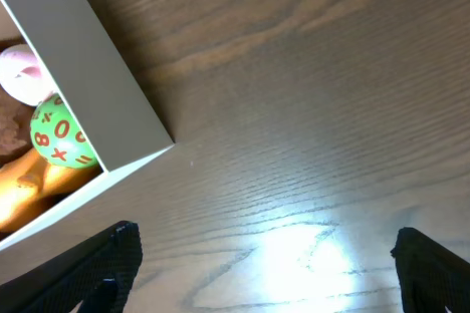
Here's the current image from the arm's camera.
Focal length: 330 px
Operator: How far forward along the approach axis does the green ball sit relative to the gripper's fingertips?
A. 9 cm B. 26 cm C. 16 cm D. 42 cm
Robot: C
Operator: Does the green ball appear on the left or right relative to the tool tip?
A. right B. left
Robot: B
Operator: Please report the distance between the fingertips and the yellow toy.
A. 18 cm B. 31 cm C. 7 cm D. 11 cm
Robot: B
